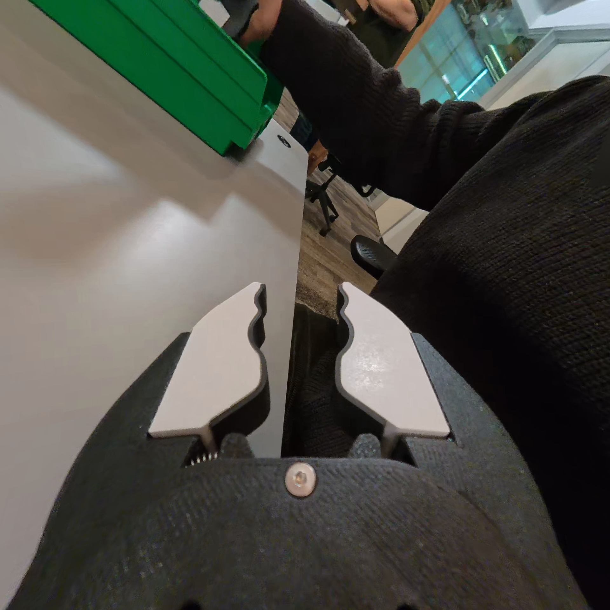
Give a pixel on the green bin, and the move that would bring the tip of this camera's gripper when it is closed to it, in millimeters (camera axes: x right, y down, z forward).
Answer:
[165,66], offset (-141, -232, 116)

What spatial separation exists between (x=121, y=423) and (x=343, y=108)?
460 mm

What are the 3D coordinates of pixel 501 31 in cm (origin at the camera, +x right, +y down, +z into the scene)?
(259.4, -360.3, 337.3)

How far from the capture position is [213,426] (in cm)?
6.3

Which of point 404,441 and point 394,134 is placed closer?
point 404,441

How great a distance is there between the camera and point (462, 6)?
3.72m

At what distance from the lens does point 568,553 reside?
0.482 ft

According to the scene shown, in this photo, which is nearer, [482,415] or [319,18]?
[482,415]

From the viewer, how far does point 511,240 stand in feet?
0.65

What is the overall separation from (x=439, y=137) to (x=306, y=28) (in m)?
0.23

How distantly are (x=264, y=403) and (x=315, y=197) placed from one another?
2.33m

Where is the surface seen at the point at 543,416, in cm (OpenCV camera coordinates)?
(15.0, 7.0, 16.1)

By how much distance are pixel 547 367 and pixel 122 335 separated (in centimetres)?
25.6

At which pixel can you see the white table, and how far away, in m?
[132,264], 0.168 m

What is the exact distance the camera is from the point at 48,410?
109mm

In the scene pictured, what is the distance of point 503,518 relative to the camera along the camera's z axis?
0.156 ft

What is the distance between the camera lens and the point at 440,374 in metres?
0.08

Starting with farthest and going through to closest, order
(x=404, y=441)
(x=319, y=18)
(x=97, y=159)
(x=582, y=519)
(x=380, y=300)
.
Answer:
(x=319, y=18) → (x=380, y=300) → (x=97, y=159) → (x=582, y=519) → (x=404, y=441)

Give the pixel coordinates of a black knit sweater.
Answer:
(495, 297)

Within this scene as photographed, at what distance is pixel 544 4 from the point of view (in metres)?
2.68
